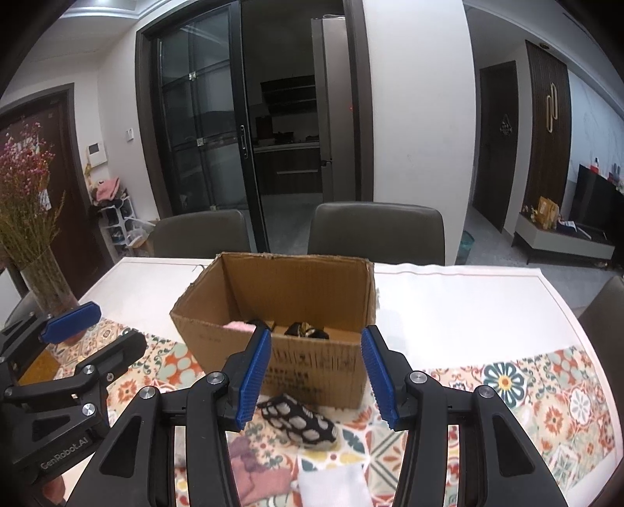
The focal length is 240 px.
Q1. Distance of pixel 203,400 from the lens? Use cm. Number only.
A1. 6.5

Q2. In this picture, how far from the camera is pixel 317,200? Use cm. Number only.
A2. 320.2

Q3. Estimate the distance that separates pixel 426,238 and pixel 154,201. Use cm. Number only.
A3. 181.2

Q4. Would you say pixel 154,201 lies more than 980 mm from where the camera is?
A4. yes

